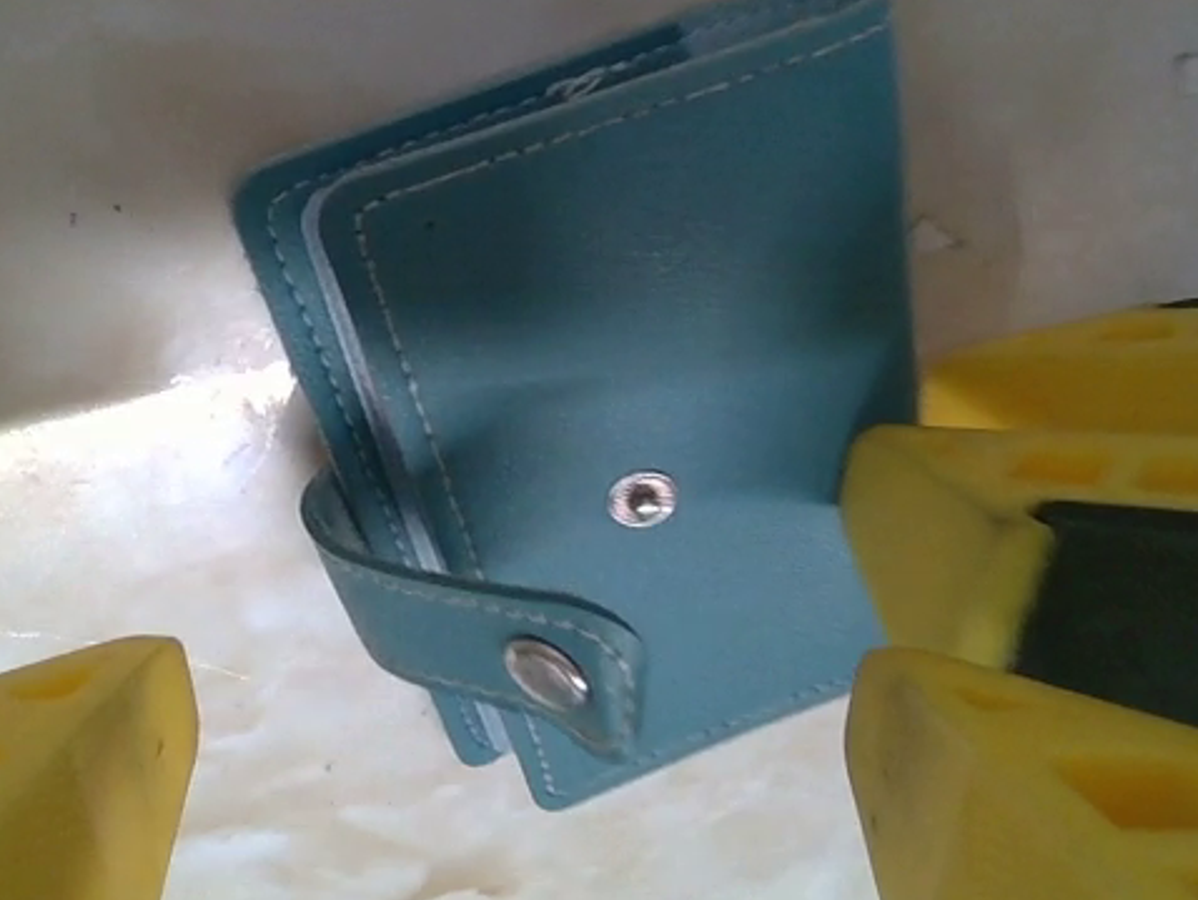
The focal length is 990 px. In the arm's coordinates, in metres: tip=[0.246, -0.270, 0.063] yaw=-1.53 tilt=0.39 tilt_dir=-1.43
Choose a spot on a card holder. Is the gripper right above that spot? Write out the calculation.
Card holder: pixel (607, 377)
Spot straight below the gripper: (483, 619)
Gap right in the image ~ 0.020 m
Gap up in the image ~ 0.018 m
Image right, in the arm's axes = (cos(yaw), sin(yaw)) = (cos(-1.53), sin(-1.53)) = (0.041, -0.999)
Image up, in the arm's axes = (-sin(yaw), cos(yaw)) = (0.999, 0.041)
Move = gap right * image right + gap up * image up = 0.020 * (0.041, -0.999) + 0.018 * (0.999, 0.041) = (0.019, -0.019) m
New position = tip + move = (0.246, -0.270) + (0.019, -0.019) = (0.265, -0.289) m
Length of the move = sqrt(0.019**2 + (-0.019)**2) = 0.027 m
Lined up (within 0.02 m)? 0.027 >= 0.02, so no
